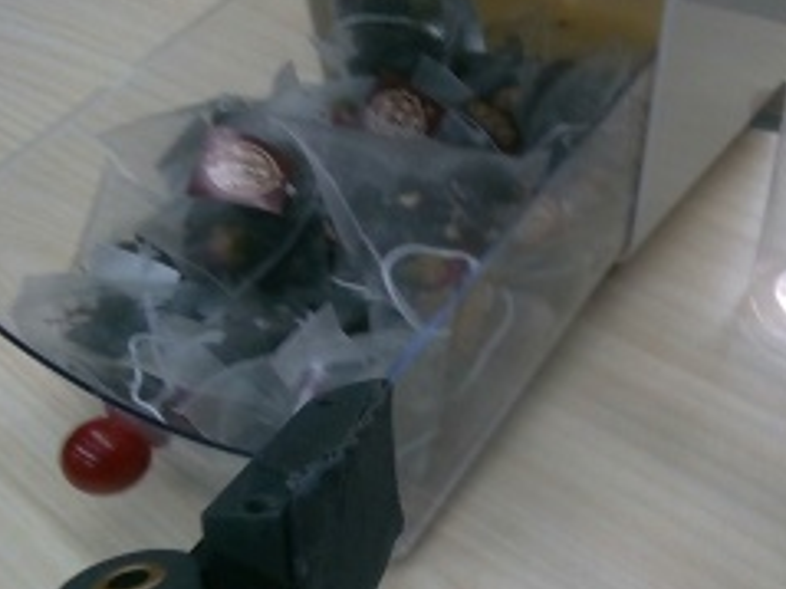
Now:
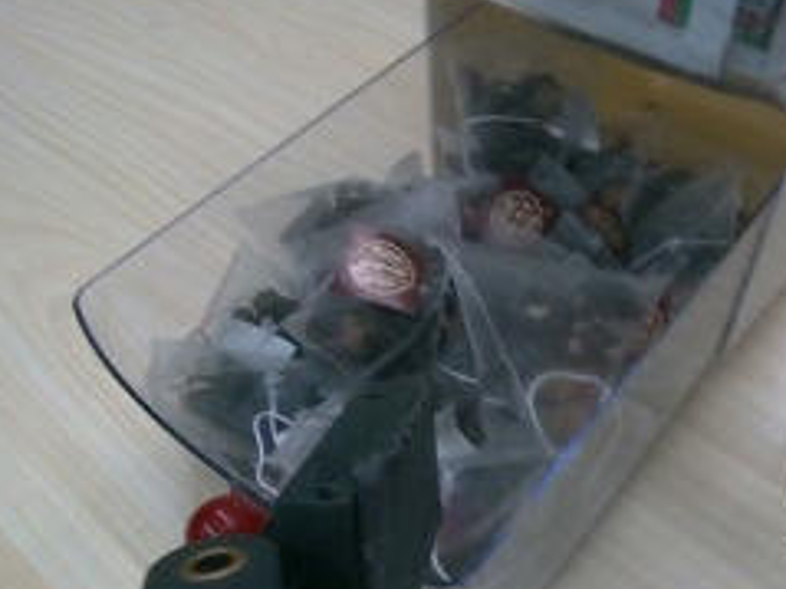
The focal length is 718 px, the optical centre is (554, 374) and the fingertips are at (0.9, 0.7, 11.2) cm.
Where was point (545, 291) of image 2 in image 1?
[416, 177]
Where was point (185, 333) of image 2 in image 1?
[61, 268]
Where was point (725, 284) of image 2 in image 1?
[616, 169]
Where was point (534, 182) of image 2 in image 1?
[416, 85]
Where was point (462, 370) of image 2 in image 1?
[356, 281]
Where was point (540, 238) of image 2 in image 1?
[423, 137]
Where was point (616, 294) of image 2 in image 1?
[493, 176]
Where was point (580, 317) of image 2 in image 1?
[456, 202]
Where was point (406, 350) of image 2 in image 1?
[284, 257]
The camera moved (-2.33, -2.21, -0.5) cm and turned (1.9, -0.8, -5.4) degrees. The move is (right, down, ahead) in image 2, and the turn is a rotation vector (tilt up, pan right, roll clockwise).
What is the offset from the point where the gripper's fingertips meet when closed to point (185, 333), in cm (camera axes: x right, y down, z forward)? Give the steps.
Match in image 1: (61, 268)
Lens distortion: small
Without the rotation = (61, 268) rotated by (-1.9, 0.8, 5.4) degrees = (89, 248)
Parallax in x = 89 - 185 = -96 px
Pixels from centre = 89 - 554 = -465 px
Depth = (focal length * move right - pixels from centre * move ahead) / parallax = (718 * (-2.33) - (-465) * (-0.5)) / (-96) = (-1672.94 - 232.5) / (-96) = -1905.44 / (-96) = 19.8 cm
Right of the camera = (x - centre x) * depth / focal length = (185 - 554) * 19.8 / 718 = -10.2 cm
Down from the camera = (y - centre y) * depth / focal length = (333 - 374) * 19.8 / 718 = -1.1 cm
Offset = (right, down, depth) - fingertips = (-10.2, -1.1, 19.8) - (0.9, 0.7, 11.2) = (-11.1, -1.8, 8.6) cm
Between the fingers? no
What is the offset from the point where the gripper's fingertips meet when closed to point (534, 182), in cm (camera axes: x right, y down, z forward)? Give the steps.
Match in image 1: (416, 85)
Lens distortion: small
Without the rotation = (416, 85) rotated by (-1.9, 0.8, 5.4) degrees = (454, 102)
Parallax in x = 454 - 534 = -80 px
Pixels from centre = 454 - 554 = -100 px
Depth = (focal length * move right - pixels from centre * move ahead) / parallax = (718 * (-2.33) - (-100) * (-0.5)) / (-80) = (-1672.94 - 50) / (-80) = -1722.94 / (-80) = 21.5 cm
Right of the camera = (x - centre x) * depth / focal length = (534 - 554) * 21.5 / 718 = -0.6 cm
Down from the camera = (y - centre y) * depth / focal length = (182 - 374) * 21.5 / 718 = -5.7 cm
Offset = (right, down, depth) - fingertips = (-0.6, -5.7, 21.5) - (0.9, 0.7, 11.2) = (-1.5, -6.4, 10.3) cm
Between the fingers? no
